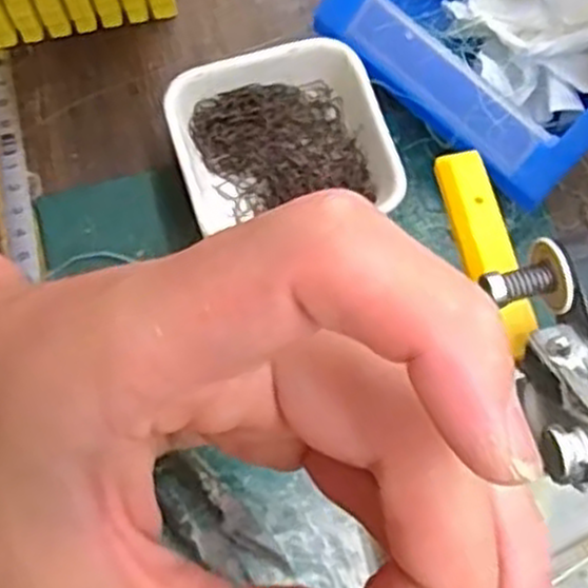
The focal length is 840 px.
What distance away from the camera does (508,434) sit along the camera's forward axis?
0.394 feet

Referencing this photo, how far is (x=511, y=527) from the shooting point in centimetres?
15.4

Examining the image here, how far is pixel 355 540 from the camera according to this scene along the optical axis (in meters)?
0.32

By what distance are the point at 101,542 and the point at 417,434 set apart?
6.1 cm

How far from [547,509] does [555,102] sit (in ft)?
0.52

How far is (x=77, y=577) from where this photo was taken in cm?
16.0

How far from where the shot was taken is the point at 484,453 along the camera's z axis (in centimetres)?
12.0

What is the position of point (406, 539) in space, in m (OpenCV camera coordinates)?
(0.019, 0.041, 0.148)

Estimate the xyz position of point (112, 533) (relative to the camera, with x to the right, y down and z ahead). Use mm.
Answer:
(-32, 42, 159)

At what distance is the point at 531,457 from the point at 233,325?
0.05 meters

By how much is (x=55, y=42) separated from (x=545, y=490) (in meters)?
0.27

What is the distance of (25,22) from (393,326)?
0.29 meters

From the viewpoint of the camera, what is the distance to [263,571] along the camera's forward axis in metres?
0.31

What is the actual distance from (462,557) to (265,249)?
0.209ft

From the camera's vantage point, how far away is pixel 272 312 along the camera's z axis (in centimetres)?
12.7

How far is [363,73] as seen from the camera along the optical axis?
0.33 m

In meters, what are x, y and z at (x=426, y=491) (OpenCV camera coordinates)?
(0.023, 0.033, 0.145)

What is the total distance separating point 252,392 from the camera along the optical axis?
0.15m
